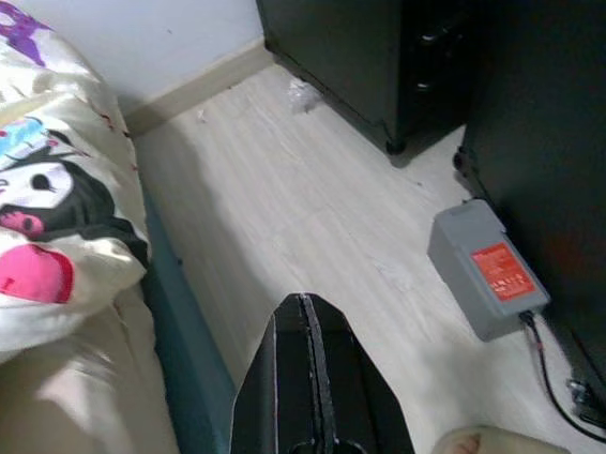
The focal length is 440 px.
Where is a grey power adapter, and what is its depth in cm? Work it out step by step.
Pixel: (493, 283)
Endpoints: (445, 211), (521, 327)
Size in the image = √((521 − 445)² + (327 − 211)²) = 139 px
True size ≈ 20.2 cm
Depth = focal length × true size ÷ size in the image = 440 × 20.2 ÷ 139 = 63.9 cm
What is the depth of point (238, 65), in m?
1.11
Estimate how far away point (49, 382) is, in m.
0.32
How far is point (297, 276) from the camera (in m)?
0.81
